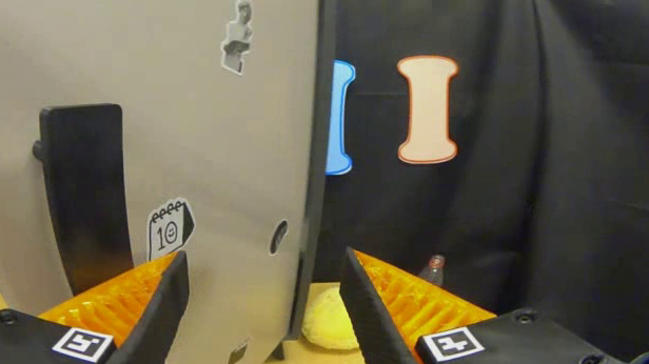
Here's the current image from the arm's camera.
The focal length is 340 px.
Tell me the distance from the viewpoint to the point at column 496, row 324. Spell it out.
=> Eight centimetres.
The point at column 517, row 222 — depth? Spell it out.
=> Eighty centimetres.
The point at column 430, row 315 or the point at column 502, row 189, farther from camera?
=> The point at column 502, row 189.
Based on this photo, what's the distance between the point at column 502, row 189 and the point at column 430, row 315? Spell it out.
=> Seventy-nine centimetres.
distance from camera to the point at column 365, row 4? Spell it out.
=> Sixty-two centimetres.
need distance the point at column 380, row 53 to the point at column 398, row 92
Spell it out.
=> Ten centimetres.
